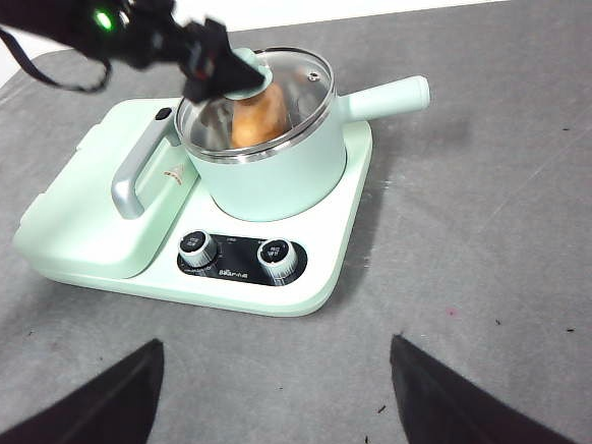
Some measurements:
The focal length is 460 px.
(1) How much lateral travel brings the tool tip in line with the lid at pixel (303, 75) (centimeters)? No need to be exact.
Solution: right by 3
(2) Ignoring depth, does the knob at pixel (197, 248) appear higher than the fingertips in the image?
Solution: Yes.
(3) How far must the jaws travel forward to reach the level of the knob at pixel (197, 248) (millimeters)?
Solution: 296
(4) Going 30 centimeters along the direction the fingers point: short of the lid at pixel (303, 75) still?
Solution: Yes.
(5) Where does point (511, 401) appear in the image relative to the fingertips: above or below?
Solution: Below.
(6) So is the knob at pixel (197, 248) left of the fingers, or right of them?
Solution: left
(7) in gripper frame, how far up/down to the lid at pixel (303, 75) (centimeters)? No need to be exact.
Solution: up by 6
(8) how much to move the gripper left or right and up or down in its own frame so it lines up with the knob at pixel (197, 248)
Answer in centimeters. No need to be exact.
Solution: left by 7, then down by 9
